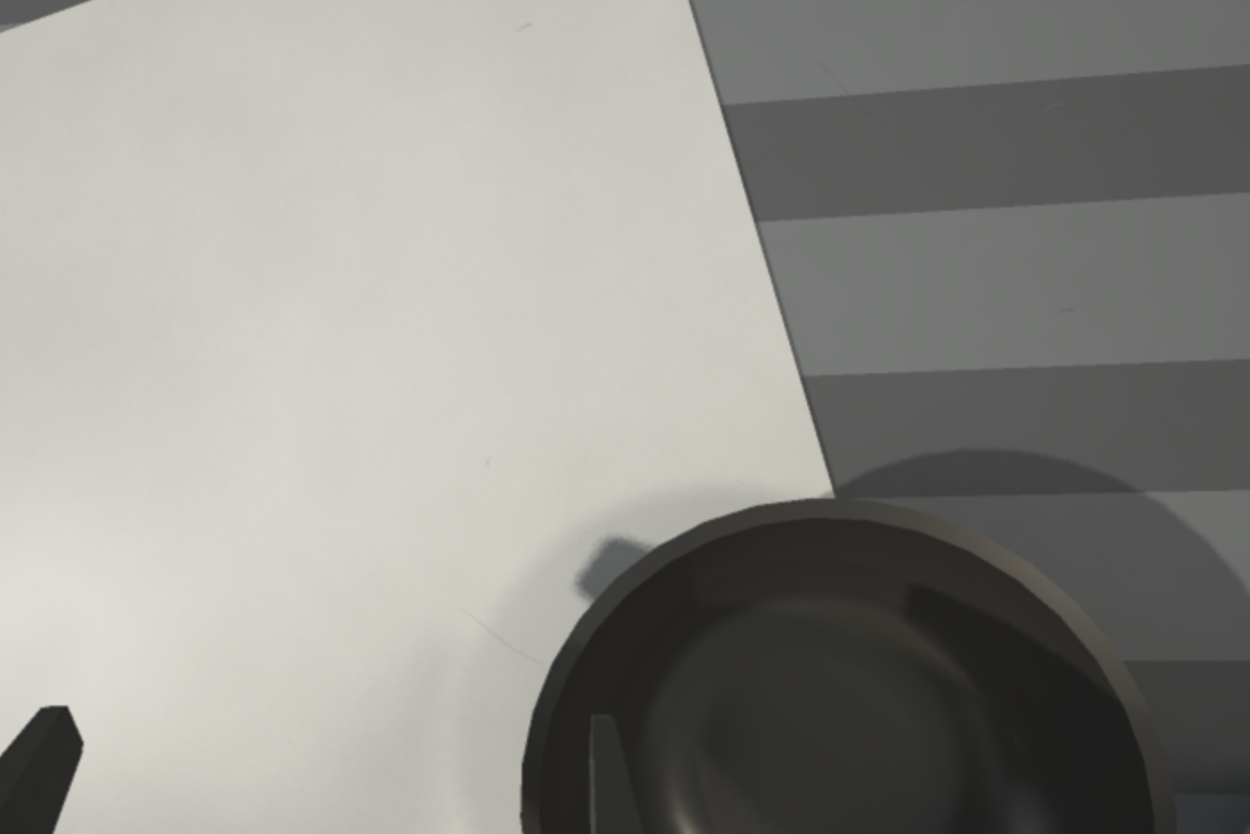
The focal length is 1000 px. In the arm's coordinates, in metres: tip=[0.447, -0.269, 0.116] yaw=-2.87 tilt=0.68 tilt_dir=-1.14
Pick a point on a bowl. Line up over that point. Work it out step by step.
Bowl: pixel (845, 688)
Where the gripper would land if lowered vertically: (447, 637)
Offset right in the picture ≈ 0.072 m
Offset up in the picture ≈ -0.006 m
Picture right, in the arm's axes = (cos(yaw), sin(yaw)) = (cos(-2.87), sin(-2.87)) = (-0.963, -0.268)
Picture up, in the arm's axes = (-sin(yaw), cos(yaw)) = (0.268, -0.963)
Move = offset right * picture right + offset up * picture up = 0.072 * (-0.963, -0.268) + (-0.006) * (0.268, -0.963) = (-0.071, -0.014) m
New position = tip + move = (0.447, -0.269) + (-0.071, -0.014) = (0.376, -0.283) m
Distance to move = sqrt((-0.071)^2 + (-0.014)^2) = 0.072 m
Lined up to begin with (within 0.02 m)? 0.072 >= 0.02, so no
